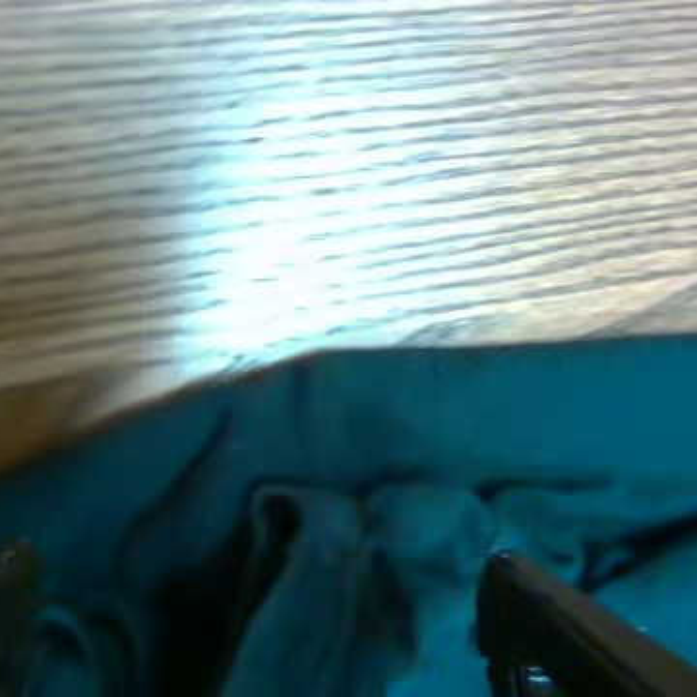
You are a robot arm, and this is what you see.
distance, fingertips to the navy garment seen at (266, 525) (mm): 57
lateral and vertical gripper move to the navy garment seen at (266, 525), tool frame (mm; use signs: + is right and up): (1, -33)
